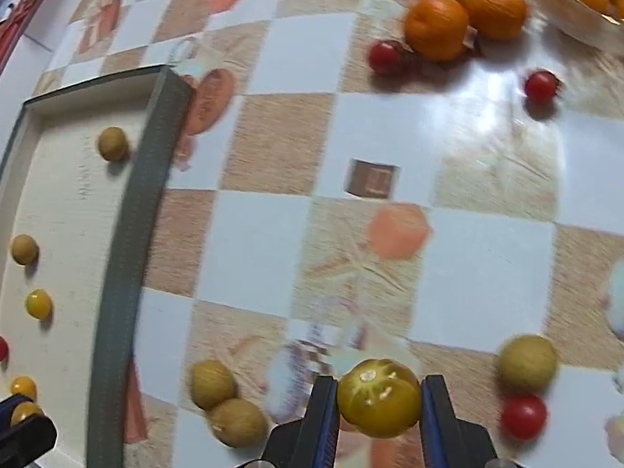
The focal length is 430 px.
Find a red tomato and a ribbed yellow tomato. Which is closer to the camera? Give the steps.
Red tomato: at (524, 415), depth ≈ 17.0 cm
Ribbed yellow tomato: at (377, 393), depth ≈ 10.6 cm
Comparison: 10.6 < 17.0
Answer: ribbed yellow tomato
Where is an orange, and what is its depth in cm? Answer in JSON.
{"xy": [435, 25], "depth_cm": 19.2}
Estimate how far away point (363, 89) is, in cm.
22.9
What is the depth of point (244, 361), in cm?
22.1
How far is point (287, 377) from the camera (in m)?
0.214
